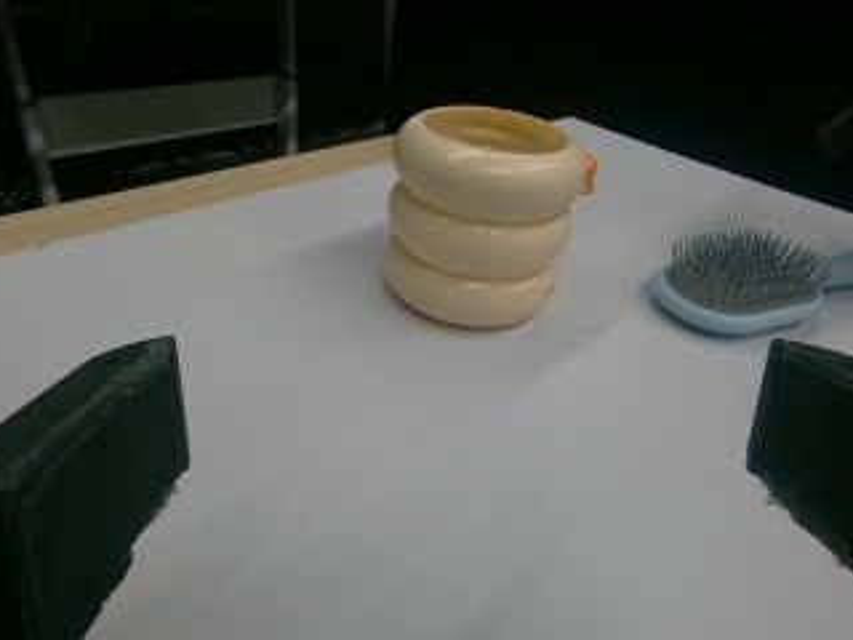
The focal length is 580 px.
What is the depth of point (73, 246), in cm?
34.7
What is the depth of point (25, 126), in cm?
133.3
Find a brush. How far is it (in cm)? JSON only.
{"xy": [742, 281], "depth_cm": 35.8}
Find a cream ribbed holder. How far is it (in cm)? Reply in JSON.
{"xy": [497, 172], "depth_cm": 27.1}
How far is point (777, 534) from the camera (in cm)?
23.4
